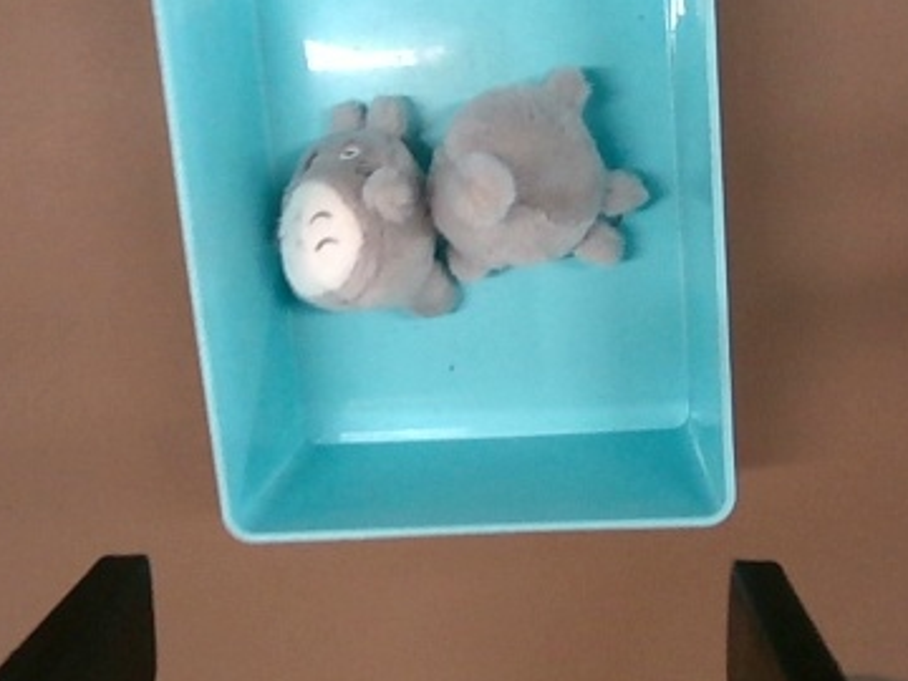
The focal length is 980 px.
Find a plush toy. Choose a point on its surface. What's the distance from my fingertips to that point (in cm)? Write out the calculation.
Where the fingertips would meet: at (440, 617), depth ~ 16.4 cm
Plush toy: at (525, 192), depth ~ 44.5 cm
Ahead = object depth - fingertip depth = 44.5 - 16.4 = 28.1 cm
Right of the fingertips ~ 2.1 cm
Down from the fingertips ~ -8.7 cm
Distance = sqrt(ahead**2 + right**2 + down**2) = sqrt(28.1**2 + 2.1**2 + (-8.7)**2) = 29.5 cm
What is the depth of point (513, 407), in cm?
55.0
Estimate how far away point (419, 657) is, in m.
0.581
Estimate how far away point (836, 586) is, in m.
0.552
